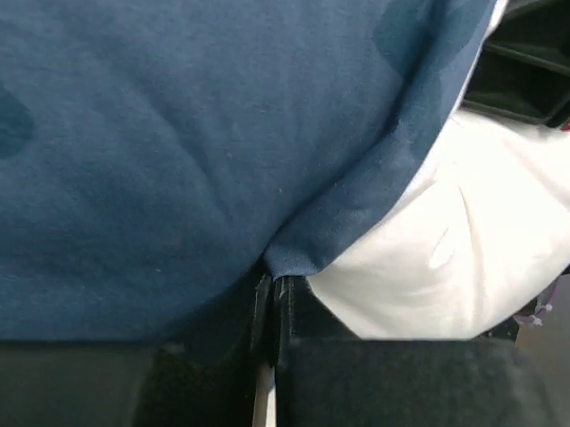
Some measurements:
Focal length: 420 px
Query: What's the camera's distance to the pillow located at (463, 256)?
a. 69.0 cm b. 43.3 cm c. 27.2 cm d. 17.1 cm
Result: d
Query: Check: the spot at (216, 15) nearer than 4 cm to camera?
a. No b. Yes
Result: a
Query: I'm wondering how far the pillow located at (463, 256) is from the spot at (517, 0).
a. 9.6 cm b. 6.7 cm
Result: a
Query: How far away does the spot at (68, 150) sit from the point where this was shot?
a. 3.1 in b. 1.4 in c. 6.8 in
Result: a
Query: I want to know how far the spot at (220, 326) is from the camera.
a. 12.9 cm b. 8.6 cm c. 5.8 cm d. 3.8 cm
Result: b
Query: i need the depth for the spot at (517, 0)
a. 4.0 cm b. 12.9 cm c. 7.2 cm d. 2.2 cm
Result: b
